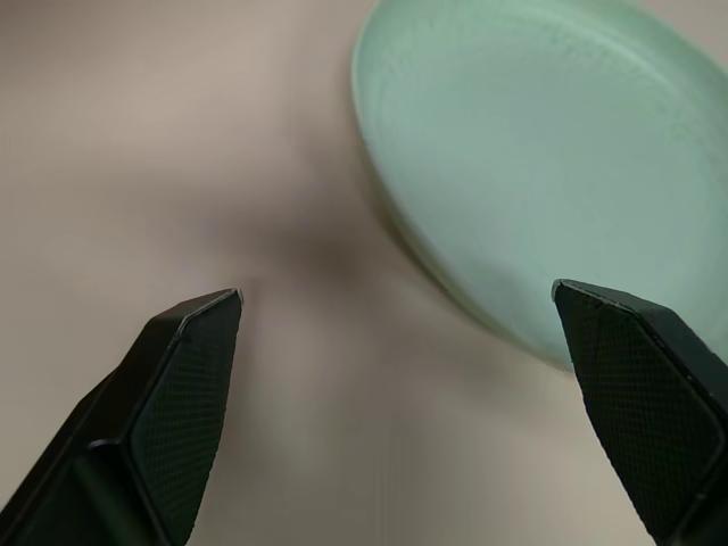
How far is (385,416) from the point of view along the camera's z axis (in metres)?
0.116

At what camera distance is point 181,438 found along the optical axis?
0.226ft

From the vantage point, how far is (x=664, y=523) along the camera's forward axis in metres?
0.066

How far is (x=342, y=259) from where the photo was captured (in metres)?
0.135

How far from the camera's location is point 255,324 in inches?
4.67

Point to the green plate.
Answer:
(535, 148)

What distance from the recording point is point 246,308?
0.393 feet

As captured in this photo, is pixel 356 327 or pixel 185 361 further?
pixel 356 327

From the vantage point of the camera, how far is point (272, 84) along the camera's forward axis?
0.506 feet

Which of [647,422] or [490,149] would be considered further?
[490,149]

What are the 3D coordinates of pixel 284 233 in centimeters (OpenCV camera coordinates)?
(-2.2, -1.2, 13.3)

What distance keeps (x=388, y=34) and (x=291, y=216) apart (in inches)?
3.35

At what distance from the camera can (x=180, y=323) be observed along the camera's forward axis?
0.073 m

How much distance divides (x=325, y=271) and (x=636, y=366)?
0.083 m

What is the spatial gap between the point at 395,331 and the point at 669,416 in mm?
73

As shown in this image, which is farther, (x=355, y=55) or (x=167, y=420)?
(x=355, y=55)

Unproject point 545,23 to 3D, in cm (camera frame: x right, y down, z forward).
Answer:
(8.8, -11.7, 20.7)

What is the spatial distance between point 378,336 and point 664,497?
0.247 feet
